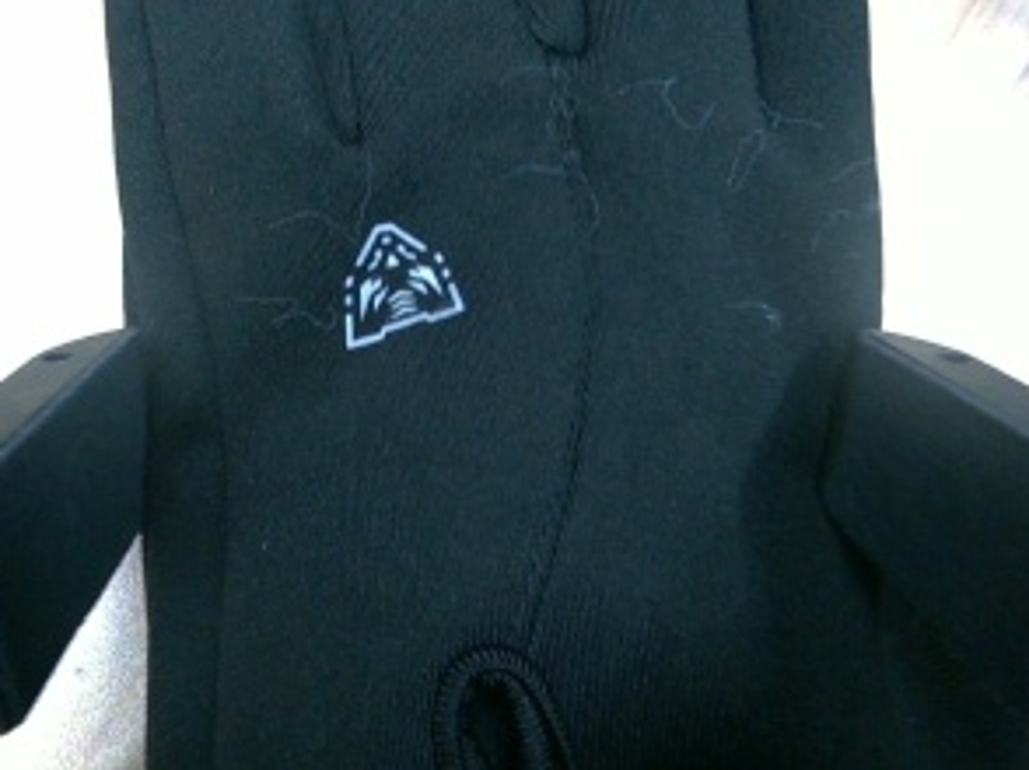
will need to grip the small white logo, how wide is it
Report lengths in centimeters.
roughly 1.4 cm

